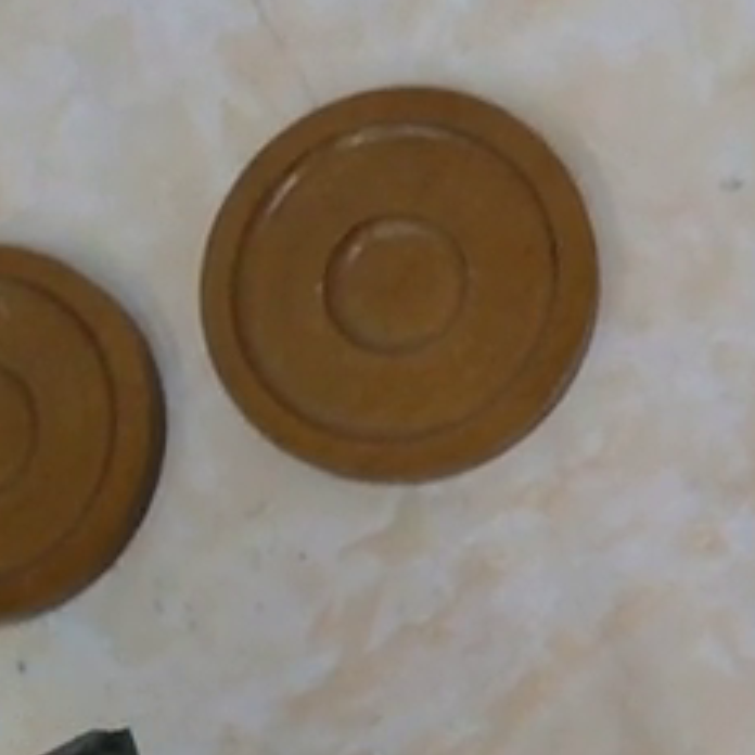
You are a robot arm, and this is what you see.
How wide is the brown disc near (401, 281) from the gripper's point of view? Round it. ~11 cm
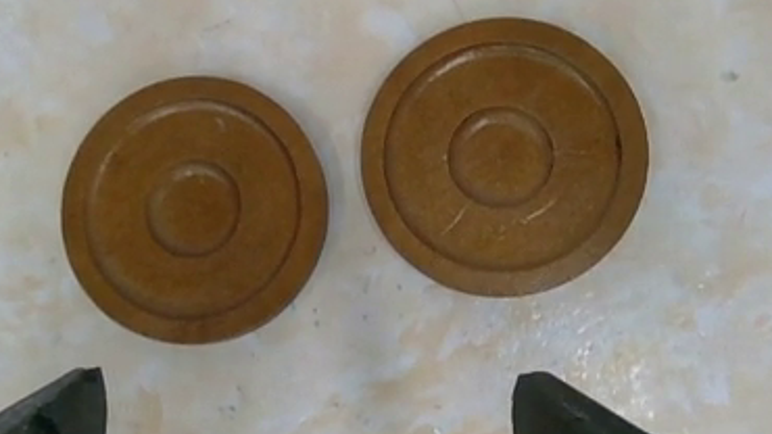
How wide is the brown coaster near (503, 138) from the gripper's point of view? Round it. ~11 cm
